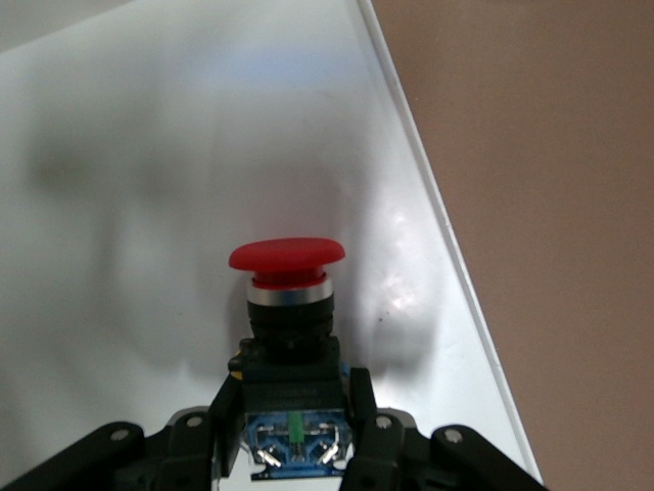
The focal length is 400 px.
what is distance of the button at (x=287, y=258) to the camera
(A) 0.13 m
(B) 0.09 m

A

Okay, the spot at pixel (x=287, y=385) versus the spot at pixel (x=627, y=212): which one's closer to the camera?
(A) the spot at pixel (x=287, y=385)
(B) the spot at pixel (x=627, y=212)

A

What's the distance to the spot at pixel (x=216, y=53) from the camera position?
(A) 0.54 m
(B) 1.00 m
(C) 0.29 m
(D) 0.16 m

D

